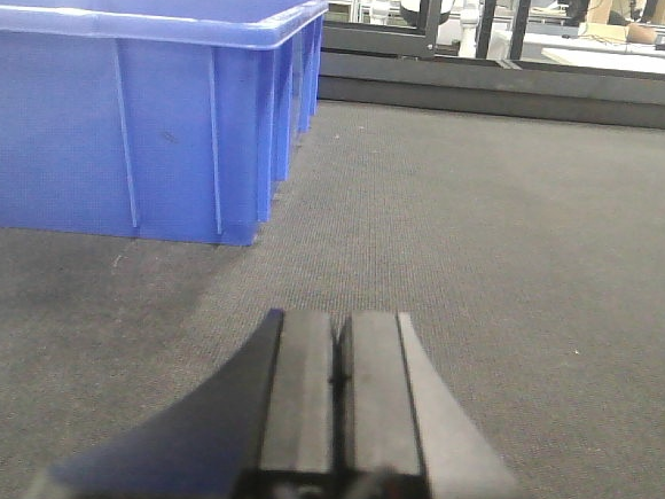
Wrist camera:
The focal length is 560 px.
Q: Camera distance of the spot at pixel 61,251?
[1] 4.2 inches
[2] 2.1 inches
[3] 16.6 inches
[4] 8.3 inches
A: 3
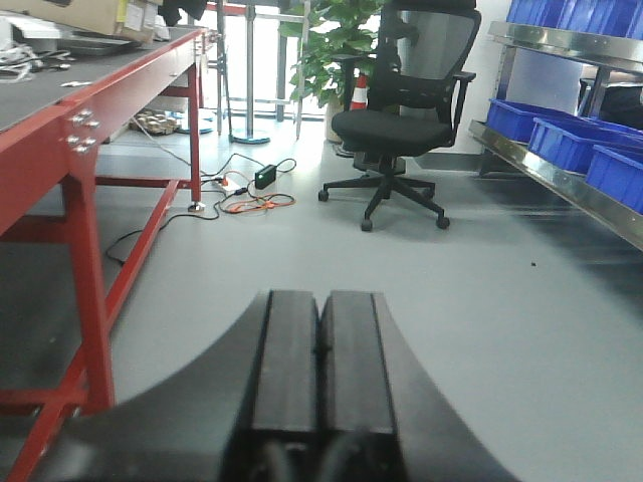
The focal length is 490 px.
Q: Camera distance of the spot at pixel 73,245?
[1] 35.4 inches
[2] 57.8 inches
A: 1
